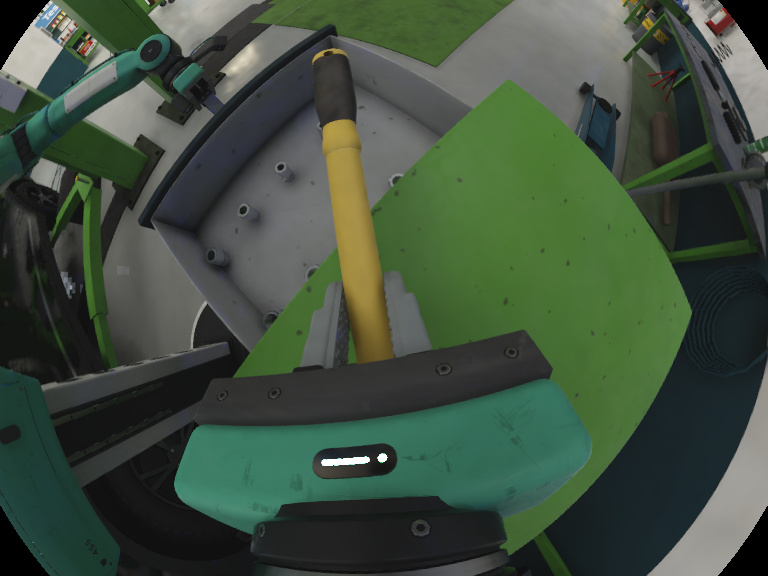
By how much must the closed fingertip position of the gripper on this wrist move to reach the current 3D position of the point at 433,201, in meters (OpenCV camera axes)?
(0.055, -0.079, 0.063)

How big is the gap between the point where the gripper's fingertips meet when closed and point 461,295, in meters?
0.099

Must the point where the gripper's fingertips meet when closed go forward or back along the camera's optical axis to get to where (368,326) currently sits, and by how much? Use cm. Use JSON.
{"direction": "back", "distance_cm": 2.1}

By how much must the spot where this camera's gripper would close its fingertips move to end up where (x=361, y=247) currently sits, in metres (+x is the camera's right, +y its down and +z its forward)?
(-0.002, -0.024, -0.016)

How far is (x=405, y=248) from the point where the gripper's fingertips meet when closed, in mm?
78

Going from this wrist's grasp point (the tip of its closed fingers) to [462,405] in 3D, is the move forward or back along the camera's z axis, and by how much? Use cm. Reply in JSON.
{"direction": "back", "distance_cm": 10.6}

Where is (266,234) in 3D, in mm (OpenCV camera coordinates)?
(-183, -83, 381)

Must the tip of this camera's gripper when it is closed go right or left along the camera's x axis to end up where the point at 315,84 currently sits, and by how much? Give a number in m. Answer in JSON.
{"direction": "left", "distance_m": 0.044}

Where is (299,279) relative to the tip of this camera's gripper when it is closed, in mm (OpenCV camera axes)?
(-113, -14, 212)

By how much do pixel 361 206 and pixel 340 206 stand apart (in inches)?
0.49

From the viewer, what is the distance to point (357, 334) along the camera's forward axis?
0.145 meters

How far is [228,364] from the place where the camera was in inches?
29.11

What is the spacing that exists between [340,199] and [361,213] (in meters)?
0.016

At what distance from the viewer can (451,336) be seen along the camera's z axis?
0.735 feet

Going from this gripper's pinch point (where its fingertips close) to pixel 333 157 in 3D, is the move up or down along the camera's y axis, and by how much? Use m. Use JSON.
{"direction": "up", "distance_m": 0.086}

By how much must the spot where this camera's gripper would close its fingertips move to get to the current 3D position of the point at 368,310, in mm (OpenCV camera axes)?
(3, 11, -20)

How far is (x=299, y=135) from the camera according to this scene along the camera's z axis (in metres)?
0.384

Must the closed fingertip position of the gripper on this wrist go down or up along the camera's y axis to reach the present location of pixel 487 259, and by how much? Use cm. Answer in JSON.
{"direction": "up", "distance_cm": 2.7}

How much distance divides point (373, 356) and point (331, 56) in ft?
0.778

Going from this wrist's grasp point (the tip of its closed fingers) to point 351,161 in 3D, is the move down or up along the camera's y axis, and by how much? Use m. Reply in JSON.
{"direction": "up", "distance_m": 0.081}
